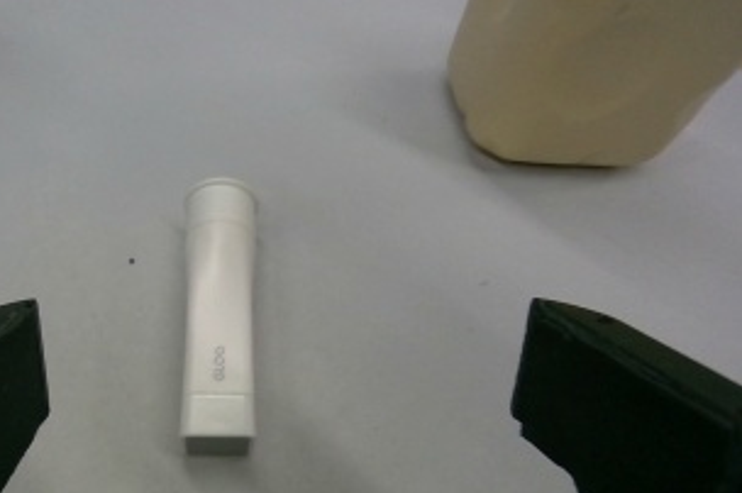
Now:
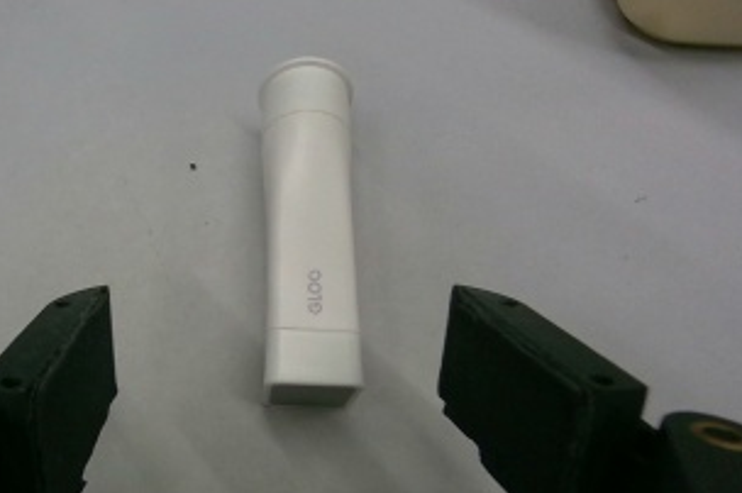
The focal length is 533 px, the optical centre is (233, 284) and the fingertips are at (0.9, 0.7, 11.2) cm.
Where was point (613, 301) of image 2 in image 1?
[460, 364]
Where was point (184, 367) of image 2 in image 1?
[119, 427]
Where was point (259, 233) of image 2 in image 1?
[185, 315]
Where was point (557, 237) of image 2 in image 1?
[420, 315]
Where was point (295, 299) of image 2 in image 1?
[204, 370]
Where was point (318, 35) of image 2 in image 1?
[235, 152]
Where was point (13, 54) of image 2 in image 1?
out of view
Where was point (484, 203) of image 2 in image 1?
[364, 289]
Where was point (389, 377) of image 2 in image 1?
[285, 430]
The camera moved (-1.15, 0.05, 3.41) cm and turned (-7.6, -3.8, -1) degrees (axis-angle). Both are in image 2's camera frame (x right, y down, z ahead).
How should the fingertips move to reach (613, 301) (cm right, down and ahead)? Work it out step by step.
Match in image 1: (460, 364)
Lens distortion: small
Without the rotation = (460, 364) rotated by (7.6, 3.8, 1) degrees = (499, 298)
Disparity in x = 499 − 613 = -114 px
Pixels from centre = 499 − 233 = 266 px
Depth = (focal length × move right − pixels from centre × move ahead) / disparity = (533 × (-1.15) − 266 × 3.41) / (-114) = (-612.95 − 907.06) / (-114) = -1520.01 / (-114) = 13.3 cm
Right of the camera = (x − centre x) × depth / focal length = (613 − 233) × 13.3 / 533 = 9.5 cm
Down from the camera = (y − centre y) × depth / focal length = (301 − 284) × 13.3 / 533 = 0.4 cm
Offset = (right, down, depth) − fingertips = (9.5, 0.4, 13.3) − (0.9, 0.7, 11.2) = (8.6, -0.3, 2.1) cm
Between the fingers? no
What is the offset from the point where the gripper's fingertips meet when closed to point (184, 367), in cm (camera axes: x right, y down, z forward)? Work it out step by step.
Match in image 1: (119, 427)
Lens distortion: small
Without the rotation = (119, 427) rotated by (7.6, 3.8, 1) degrees = (156, 351)
Disparity in x = 156 − 184 = -28 px
Pixels from centre = 156 − 233 = -77 px
Depth = (focal length × move right − pixels from centre × move ahead) / disparity = (533 × (-1.15) − (-77) × 3.41) / (-28) = (-612.95 − (-262.57)) / (-28) = -350.38 / (-28) = 12.5 cm
Right of the camera = (x − centre x) × depth / focal length = (184 − 233) × 12.5 / 533 = -1.1 cm
Down from the camera = (y − centre y) × depth / focal length = (367 − 284) × 12.5 / 533 = 1.9 cm
Offset = (right, down, depth) − fingertips = (-1.1, 1.9, 12.5) − (0.9, 0.7, 11.2) = (-2.0, 1.2, 1.3) cm
Between the fingers? maybe
